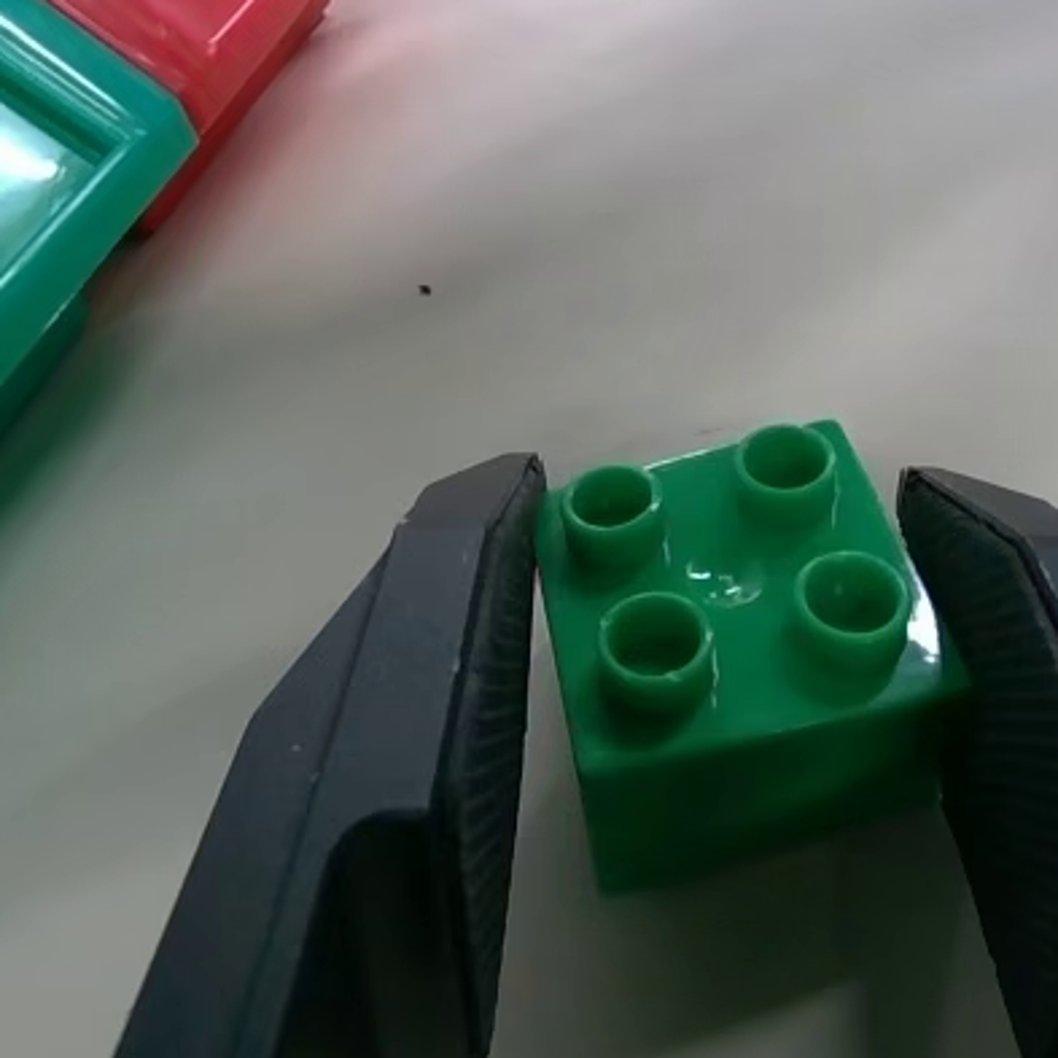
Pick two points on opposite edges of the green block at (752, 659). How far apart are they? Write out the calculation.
Actual span ≈ 3.7 cm
Opposite edges: (702, 451), (796, 840)
Apparent span = √((796 − 702)² + (840 − 451)²) = 400 px
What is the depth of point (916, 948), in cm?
8.4
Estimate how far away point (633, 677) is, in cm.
8.1
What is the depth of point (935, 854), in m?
0.086
